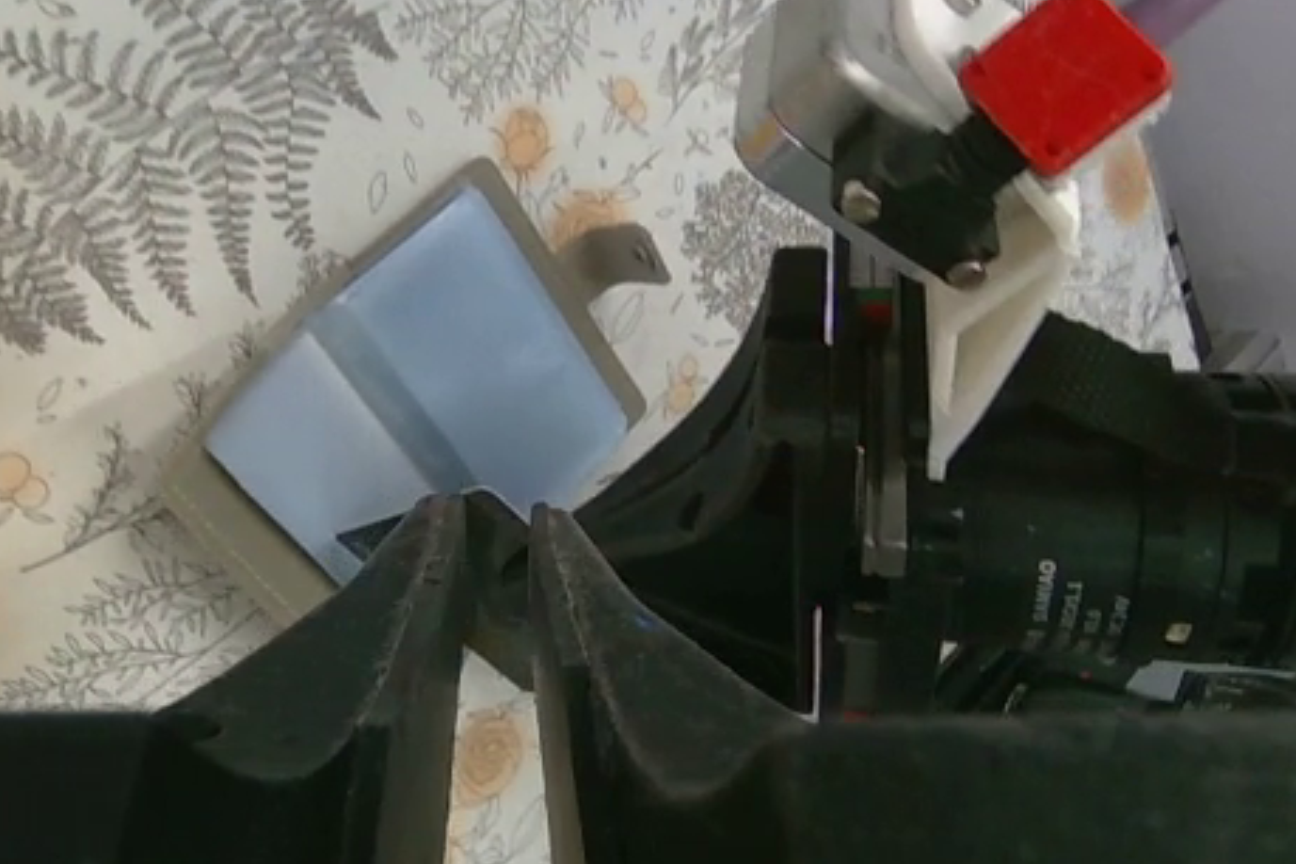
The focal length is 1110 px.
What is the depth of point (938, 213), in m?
0.15
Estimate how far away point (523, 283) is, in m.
0.35
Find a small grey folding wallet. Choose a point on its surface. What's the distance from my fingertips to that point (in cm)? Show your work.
Where the fingertips would meet: pixel (493, 528), depth ≈ 14.9 cm
Small grey folding wallet: pixel (450, 368), depth ≈ 33.6 cm
Forward = object depth - fingertip depth = 33.6 - 14.9 = 18.7 cm
Right of the fingertips ≈ -1.5 cm
Down from the fingertips ≈ -2.6 cm
Straight-line distance = √(forward² + right² + down²) = √(18.7² + (-1.5)² + (-2.6)²) = 18.9 cm
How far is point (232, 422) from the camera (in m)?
0.30
